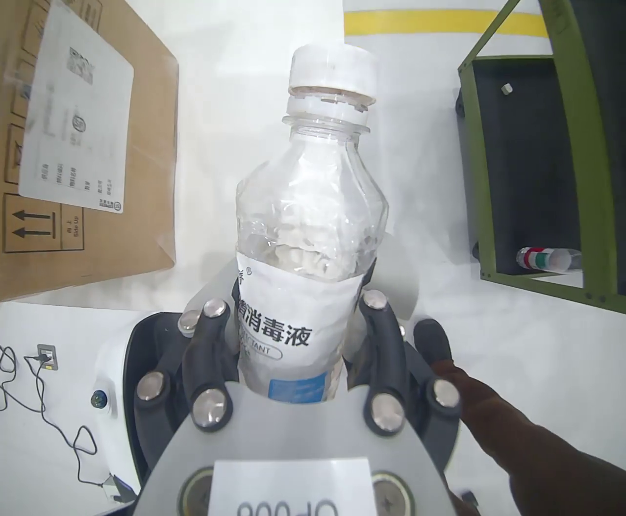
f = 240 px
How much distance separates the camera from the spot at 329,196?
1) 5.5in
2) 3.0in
2

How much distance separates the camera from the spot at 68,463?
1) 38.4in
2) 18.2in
1

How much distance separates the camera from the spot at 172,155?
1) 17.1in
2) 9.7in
2

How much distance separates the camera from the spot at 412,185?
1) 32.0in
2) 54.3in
1

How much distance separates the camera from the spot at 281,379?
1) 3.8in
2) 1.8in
1

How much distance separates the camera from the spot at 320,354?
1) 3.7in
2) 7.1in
1

